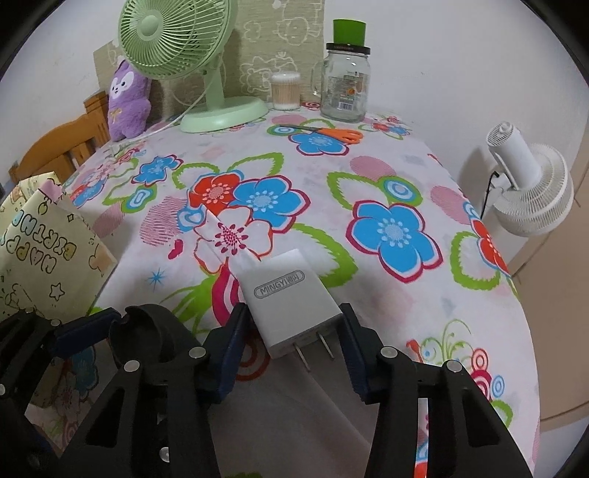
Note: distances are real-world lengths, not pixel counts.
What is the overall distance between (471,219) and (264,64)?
18.67 inches

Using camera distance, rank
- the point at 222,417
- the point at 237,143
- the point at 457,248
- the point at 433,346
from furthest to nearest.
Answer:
the point at 237,143, the point at 457,248, the point at 433,346, the point at 222,417

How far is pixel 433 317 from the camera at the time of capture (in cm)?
12.2

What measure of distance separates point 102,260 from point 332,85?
0.385 meters

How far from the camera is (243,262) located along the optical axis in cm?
15.1

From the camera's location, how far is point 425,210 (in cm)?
18.7

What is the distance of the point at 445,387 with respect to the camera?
53 mm

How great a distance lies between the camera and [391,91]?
1.255 ft

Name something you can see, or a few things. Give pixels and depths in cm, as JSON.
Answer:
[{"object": "flowered tablecloth", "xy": [390, 294], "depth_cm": 13.4}, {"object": "white wall charger", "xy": [287, 298], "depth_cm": 10.8}]

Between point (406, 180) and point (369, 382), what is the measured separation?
21.9 centimetres

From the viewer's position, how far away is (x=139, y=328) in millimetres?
110

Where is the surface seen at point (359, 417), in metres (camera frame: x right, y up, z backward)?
(0.034, -0.084, -0.089)

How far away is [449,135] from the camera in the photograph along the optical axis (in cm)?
43.6

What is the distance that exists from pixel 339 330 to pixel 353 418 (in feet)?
0.159

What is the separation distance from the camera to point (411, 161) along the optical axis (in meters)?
0.249

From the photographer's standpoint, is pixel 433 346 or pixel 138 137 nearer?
pixel 433 346

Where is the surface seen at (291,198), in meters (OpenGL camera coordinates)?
(-0.001, 0.046, -0.193)

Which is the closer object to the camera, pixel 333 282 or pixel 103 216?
pixel 333 282
